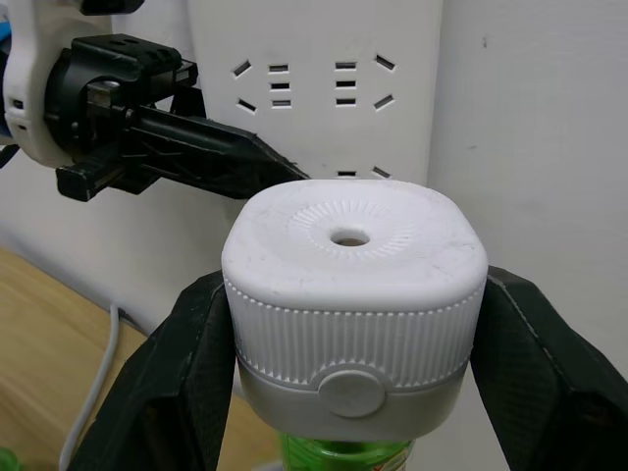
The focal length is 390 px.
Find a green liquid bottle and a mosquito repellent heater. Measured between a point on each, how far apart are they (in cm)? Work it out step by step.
Green liquid bottle: at (343, 453), depth ≈ 9.3 cm
Mosquito repellent heater: at (353, 284), depth ≈ 6.8 cm
Difference in the image plane ≈ 4.4 cm
Depth difference = 9.3 - 6.8 = 2.5 cm
Distance = √(difference in the image plane² + depth difference²) = √(4.4² + 2.5²) = 5.1 cm
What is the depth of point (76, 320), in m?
0.40
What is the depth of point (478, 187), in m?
0.16
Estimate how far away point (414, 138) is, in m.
0.14
